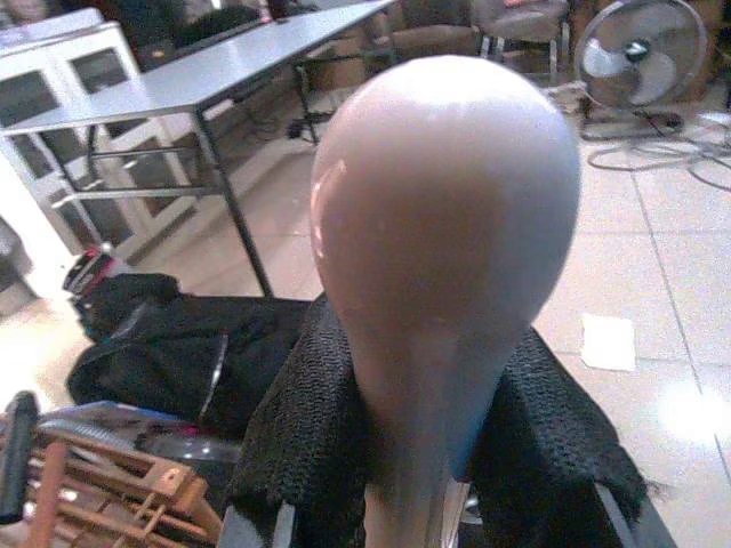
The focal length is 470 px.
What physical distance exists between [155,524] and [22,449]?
0.686 feet

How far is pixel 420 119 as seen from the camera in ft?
0.198

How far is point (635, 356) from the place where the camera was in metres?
1.037

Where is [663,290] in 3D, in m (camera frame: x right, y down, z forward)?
(0.751, 0.039, 1.180)

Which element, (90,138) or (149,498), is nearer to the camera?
(149,498)

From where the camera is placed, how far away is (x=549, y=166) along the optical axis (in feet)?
0.207

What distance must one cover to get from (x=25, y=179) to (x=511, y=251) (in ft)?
5.934

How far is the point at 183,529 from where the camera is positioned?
476 millimetres

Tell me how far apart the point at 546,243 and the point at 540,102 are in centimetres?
2.1

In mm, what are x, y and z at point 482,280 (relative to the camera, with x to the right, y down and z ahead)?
(15, 1, 64)

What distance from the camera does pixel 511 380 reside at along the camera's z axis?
0.070 metres

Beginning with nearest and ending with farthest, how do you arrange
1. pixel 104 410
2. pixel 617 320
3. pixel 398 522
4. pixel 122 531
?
pixel 398 522, pixel 122 531, pixel 104 410, pixel 617 320

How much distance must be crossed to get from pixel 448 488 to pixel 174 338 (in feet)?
2.919

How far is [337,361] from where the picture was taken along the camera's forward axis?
0.068 meters

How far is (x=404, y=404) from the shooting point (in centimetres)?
6.0

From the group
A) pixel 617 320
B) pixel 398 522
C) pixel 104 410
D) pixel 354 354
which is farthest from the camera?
pixel 617 320

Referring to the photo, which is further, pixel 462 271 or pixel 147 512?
pixel 147 512

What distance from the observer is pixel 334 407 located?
0.064m

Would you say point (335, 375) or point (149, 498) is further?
point (149, 498)

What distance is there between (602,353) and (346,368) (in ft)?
3.738

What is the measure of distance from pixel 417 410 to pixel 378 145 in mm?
35

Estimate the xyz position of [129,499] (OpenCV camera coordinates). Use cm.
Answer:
(-25.4, 23.8, 49.0)

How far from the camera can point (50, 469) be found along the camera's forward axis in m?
0.511
